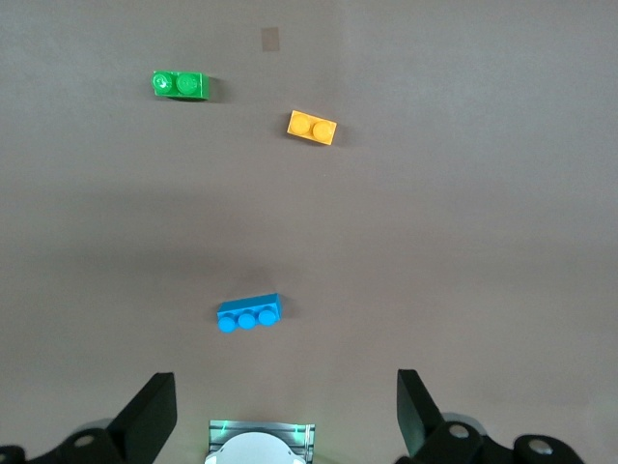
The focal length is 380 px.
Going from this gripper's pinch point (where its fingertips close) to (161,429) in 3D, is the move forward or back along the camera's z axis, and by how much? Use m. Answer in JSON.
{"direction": "back", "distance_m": 0.028}

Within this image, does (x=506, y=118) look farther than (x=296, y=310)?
No

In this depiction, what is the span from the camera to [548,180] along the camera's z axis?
1.876ft

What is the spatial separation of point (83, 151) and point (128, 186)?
0.260 ft

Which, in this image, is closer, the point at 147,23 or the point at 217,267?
the point at 147,23

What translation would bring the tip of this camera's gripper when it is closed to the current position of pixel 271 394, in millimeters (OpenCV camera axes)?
(-62, 225, 511)

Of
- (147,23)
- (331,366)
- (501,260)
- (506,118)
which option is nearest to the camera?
(147,23)

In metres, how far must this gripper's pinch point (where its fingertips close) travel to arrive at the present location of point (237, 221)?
0.441

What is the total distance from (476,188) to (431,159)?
0.087m

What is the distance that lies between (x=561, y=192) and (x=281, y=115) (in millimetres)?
447

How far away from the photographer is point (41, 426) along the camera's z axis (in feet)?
2.249

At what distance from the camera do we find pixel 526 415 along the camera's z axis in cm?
69.7

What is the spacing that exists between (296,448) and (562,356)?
0.515m

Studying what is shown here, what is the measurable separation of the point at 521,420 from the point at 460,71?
24.97 inches

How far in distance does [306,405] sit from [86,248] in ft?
1.518

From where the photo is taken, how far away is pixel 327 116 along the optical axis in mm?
543

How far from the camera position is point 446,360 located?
2.165ft

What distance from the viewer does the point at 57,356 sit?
0.644 meters

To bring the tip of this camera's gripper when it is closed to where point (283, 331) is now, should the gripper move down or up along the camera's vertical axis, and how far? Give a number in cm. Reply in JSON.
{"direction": "down", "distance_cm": 9.9}

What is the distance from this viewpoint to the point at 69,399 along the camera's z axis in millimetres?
670

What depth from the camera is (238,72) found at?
0.524 m

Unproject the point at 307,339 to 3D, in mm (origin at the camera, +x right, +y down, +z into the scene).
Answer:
(-8, 178, 644)

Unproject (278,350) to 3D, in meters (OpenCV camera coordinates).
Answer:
(-0.058, 0.198, 0.649)

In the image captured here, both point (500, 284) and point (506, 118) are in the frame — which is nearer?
point (506, 118)

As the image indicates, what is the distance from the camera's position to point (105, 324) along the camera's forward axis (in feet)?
2.064

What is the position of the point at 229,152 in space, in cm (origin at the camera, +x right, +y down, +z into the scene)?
(-12.2, -12.4, 55.4)

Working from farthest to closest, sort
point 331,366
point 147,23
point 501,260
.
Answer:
point 331,366, point 501,260, point 147,23
